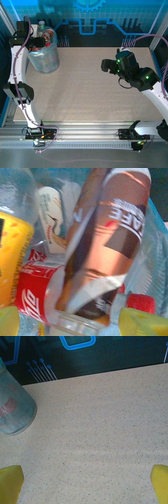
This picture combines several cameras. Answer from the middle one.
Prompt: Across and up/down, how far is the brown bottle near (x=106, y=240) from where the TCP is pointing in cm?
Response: I'd say 2.5 cm to the right and 3.4 cm up.

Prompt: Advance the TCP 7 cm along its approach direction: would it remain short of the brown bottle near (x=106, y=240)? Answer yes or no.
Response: No.

